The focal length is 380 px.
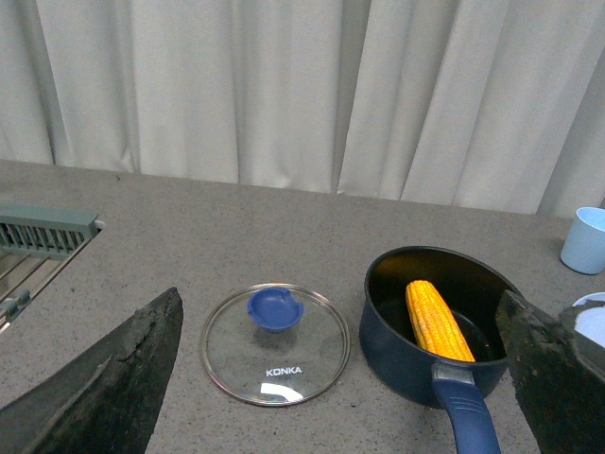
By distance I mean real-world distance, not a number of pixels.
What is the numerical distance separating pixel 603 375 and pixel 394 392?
0.344 m

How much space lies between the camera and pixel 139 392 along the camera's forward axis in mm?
77

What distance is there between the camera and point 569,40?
558 mm

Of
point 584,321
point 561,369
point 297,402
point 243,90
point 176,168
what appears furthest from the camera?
point 176,168

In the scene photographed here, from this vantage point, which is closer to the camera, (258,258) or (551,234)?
(258,258)

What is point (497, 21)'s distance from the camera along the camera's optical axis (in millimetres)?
547

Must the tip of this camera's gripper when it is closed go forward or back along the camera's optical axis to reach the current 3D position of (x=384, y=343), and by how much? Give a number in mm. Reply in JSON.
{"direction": "forward", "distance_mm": 257}

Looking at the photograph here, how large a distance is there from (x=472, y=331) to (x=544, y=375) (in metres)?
0.411

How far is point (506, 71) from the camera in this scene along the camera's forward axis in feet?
1.955

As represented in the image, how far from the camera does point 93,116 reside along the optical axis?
2.302 ft

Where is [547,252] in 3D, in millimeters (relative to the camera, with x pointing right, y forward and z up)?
(411, 625, -32)

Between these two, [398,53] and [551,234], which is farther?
[551,234]

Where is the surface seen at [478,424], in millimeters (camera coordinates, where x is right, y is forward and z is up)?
(128, 271, -139)

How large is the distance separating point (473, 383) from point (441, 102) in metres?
0.456

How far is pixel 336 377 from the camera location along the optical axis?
1.274ft

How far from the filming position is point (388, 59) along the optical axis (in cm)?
58.8

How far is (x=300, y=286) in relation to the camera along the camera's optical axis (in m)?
0.502

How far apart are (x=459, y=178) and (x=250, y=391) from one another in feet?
1.806

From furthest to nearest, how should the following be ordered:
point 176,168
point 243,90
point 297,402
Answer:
point 176,168 > point 243,90 > point 297,402

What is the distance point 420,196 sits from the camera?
72.5 cm

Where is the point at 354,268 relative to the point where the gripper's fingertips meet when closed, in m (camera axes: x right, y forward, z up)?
(0.066, 0.450, -0.033)

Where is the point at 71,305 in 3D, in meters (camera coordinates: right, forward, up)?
(-0.281, 0.456, -0.089)

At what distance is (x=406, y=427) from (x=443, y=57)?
1.697 feet

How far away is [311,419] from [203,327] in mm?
160

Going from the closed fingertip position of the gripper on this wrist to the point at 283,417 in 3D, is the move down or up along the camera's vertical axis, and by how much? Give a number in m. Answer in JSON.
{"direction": "down", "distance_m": 0.155}

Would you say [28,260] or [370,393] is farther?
[28,260]

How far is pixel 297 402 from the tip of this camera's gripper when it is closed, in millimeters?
301
